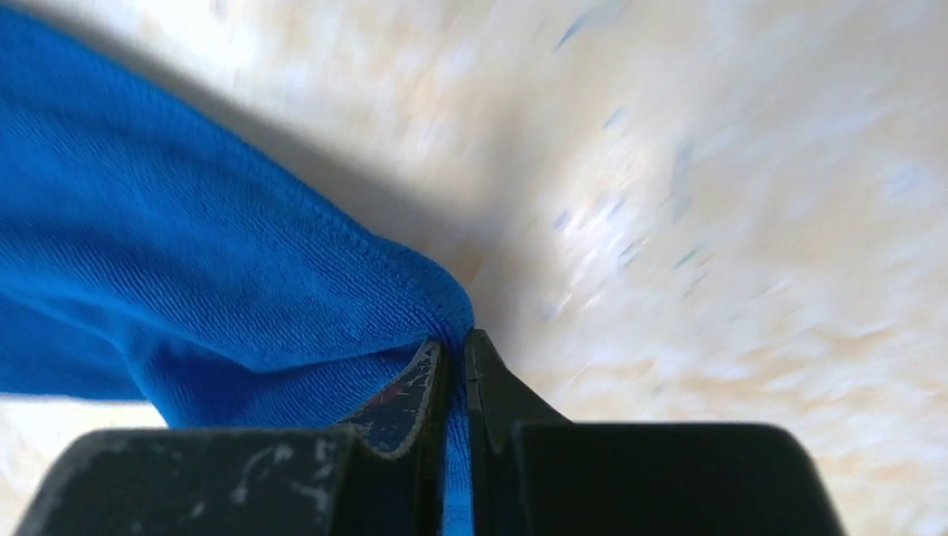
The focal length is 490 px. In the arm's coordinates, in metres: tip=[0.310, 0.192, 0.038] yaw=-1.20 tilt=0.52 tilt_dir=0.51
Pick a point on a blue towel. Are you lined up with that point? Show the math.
Blue towel: pixel (206, 298)
Going straight down, the gripper lands at: (468, 303)
Offset right in the image ≈ -0.085 m
Offset up in the image ≈ 0.007 m
Image right, in the arm's axes = (cos(yaw), sin(yaw)) = (cos(-1.20), sin(-1.20)) = (0.362, -0.932)
Image up, in the arm's axes = (-sin(yaw), cos(yaw)) = (0.932, 0.362)
Move = offset right × image right + offset up × image up = -0.085 × (0.362, -0.932) + 0.007 × (0.932, 0.362) = (-0.024, 0.082) m
Target = tip + move = (0.310, 0.192) + (-0.024, 0.082) = (0.286, 0.274) m
Length of the move = √((-0.024)² + 0.082²) = 0.085 m
Lined up (within 0.02 m)? 0.085 ≥ 0.02, so no
